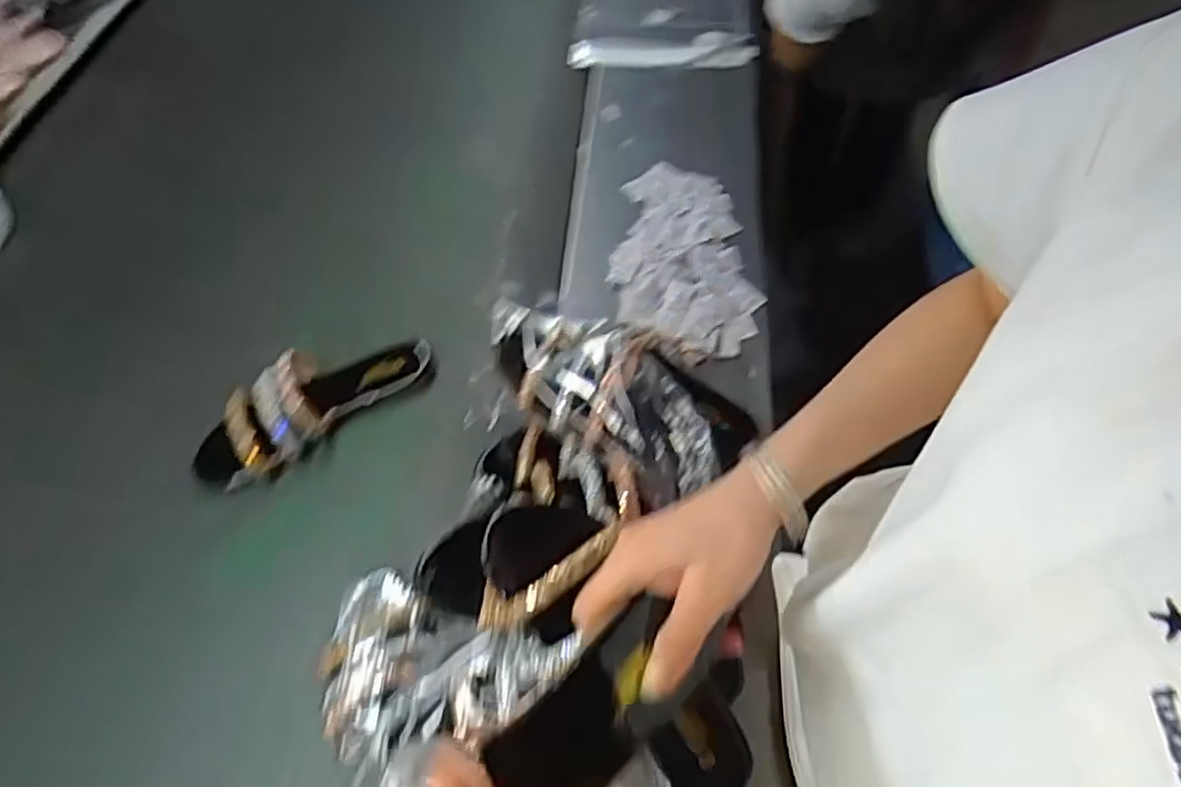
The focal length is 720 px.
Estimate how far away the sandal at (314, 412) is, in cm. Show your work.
Edge pixels: (197, 481), (421, 339)
Actual span ≈ 28.0 cm
Span in pixels = √((421 - 197)² + (481 - 339)²) = 265 px
Depth = focal length × actual span / span in pixels = 720 × 28.0 / 265 = 76.1 cm
